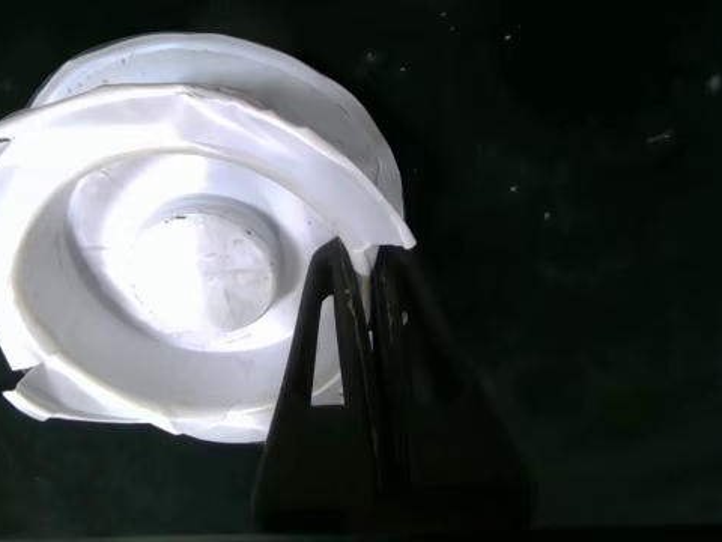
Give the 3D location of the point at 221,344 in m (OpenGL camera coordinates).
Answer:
(-0.041, -0.022, -0.141)

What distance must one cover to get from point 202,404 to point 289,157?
0.253 ft

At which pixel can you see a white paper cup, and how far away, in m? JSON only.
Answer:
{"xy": [172, 307], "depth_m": 0.128}

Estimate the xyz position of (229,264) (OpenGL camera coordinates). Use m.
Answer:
(-0.034, 0.002, -0.122)

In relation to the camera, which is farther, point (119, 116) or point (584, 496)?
point (584, 496)

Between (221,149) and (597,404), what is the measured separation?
0.563ft

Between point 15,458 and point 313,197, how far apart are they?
213mm

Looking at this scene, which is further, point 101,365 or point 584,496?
point 584,496

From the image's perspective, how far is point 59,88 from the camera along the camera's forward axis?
0.376ft

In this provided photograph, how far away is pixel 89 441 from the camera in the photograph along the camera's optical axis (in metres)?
0.206

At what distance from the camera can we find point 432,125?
0.425 feet

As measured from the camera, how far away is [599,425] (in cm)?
20.3

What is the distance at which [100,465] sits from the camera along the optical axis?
0.217 metres

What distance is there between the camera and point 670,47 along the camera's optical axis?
0.399ft

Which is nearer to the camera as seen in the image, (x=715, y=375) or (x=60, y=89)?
(x=60, y=89)

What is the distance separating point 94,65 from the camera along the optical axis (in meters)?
0.112

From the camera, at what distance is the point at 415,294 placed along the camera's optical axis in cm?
9.5
